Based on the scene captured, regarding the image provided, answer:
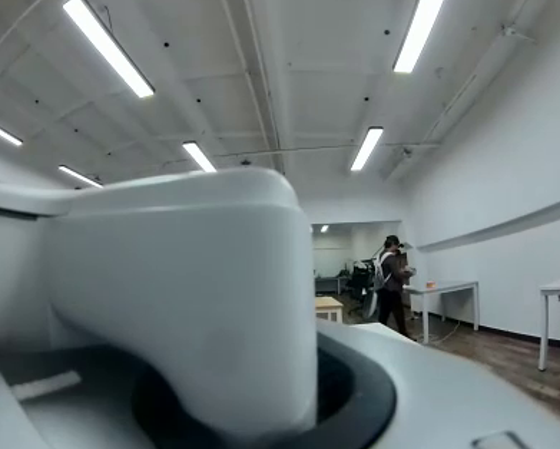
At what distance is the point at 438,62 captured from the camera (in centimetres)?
168.3

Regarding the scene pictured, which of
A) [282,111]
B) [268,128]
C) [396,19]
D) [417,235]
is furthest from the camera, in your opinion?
[417,235]

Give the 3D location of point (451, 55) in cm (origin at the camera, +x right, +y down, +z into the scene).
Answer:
(186.3, -175.7, 155.2)

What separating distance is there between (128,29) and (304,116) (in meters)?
2.507

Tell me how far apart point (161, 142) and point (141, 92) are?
229.7 cm

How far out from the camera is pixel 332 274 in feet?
19.475

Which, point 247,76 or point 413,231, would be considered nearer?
point 247,76

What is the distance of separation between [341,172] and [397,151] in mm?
1249

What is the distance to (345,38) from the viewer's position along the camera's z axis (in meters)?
1.664

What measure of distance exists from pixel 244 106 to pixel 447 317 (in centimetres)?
464.9

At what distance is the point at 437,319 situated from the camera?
127.82 inches

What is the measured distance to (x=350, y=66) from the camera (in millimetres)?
2011

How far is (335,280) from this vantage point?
5992 millimetres

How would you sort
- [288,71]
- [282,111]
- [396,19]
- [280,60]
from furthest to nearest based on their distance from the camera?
[282,111] → [288,71] → [280,60] → [396,19]

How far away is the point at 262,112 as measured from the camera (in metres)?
2.835

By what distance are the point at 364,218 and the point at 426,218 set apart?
3.924ft

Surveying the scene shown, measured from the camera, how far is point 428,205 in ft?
11.138

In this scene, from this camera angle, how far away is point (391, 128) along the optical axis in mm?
2925

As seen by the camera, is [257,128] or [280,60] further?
[257,128]

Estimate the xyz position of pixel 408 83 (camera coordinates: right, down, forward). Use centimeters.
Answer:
(156.7, -165.5, 207.3)

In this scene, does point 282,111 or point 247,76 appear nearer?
point 247,76

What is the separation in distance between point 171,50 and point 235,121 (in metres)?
1.439

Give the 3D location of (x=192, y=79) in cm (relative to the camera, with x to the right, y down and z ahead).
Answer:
(-110.5, -181.7, 226.9)
